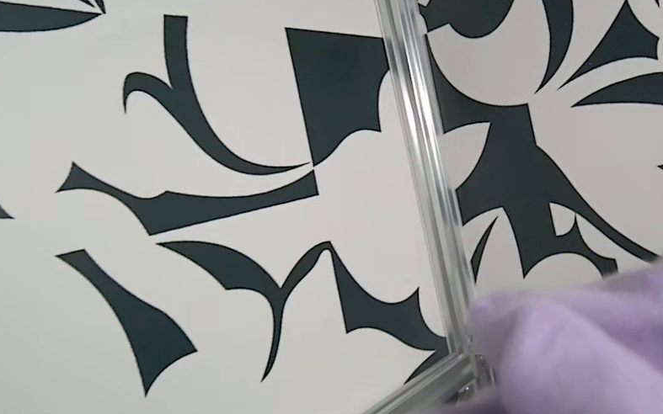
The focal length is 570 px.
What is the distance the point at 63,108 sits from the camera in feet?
1.54

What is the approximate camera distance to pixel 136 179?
1.627ft

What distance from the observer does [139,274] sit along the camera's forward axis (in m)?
0.49

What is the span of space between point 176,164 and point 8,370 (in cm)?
16.6

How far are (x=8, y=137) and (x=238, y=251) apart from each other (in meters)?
0.18

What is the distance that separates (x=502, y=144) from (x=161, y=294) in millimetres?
365

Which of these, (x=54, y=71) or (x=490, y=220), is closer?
(x=54, y=71)

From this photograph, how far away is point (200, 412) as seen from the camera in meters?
0.51

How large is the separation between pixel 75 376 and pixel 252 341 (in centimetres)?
12.9

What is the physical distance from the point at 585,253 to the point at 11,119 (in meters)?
0.50

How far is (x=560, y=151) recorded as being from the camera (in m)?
0.57

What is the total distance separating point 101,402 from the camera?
466 mm

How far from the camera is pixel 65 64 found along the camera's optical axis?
1.559ft

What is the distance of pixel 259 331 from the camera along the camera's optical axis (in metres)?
0.54

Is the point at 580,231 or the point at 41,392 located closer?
the point at 41,392

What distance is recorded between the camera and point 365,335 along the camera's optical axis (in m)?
0.61

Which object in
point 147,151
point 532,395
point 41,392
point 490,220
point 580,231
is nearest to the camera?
point 532,395

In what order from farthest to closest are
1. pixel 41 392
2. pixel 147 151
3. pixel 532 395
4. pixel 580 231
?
pixel 580 231
pixel 147 151
pixel 41 392
pixel 532 395

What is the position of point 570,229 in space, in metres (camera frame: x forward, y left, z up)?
(0.576, -0.261, -0.024)

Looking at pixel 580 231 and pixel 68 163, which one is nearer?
pixel 68 163

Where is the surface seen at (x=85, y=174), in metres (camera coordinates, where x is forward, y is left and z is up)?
(0.474, 0.163, 0.024)

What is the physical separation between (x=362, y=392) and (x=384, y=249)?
0.14 metres

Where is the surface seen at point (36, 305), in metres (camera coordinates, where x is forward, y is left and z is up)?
(0.450, 0.179, -0.057)
